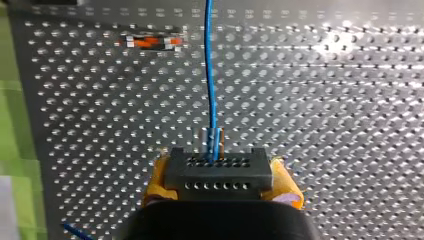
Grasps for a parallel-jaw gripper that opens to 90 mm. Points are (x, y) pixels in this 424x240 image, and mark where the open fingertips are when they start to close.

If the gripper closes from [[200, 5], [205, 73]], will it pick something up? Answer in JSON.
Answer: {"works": false, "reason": "slips"}

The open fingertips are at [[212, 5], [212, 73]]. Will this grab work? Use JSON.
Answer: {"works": false, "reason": "misses"}

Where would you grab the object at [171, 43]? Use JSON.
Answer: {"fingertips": [[158, 18], [161, 63]]}

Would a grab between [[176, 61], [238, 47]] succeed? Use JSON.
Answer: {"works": false, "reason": "blocked"}

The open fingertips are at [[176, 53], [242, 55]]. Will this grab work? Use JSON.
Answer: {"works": false, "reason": "blocked"}

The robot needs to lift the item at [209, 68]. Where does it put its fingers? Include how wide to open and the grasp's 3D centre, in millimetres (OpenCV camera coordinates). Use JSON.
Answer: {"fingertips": [[194, 63], [224, 62]], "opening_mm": 24, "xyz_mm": [-3, -52, 237]}

